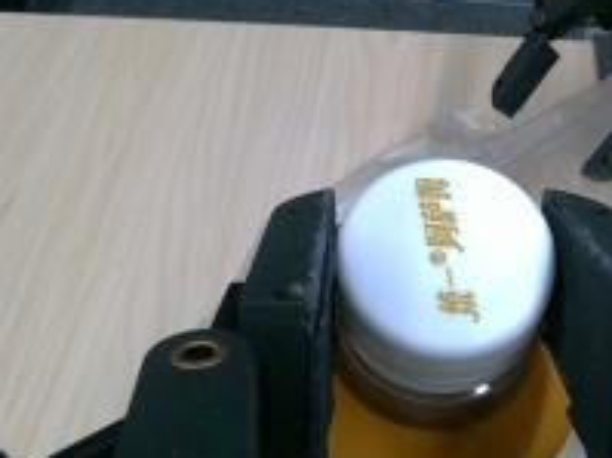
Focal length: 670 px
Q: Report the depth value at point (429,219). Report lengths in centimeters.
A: I'd estimate 9.4 cm.
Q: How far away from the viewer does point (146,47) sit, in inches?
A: Roughly 20.9 in.
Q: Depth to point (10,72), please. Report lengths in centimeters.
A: 54.6 cm or so.
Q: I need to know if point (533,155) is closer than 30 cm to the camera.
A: no
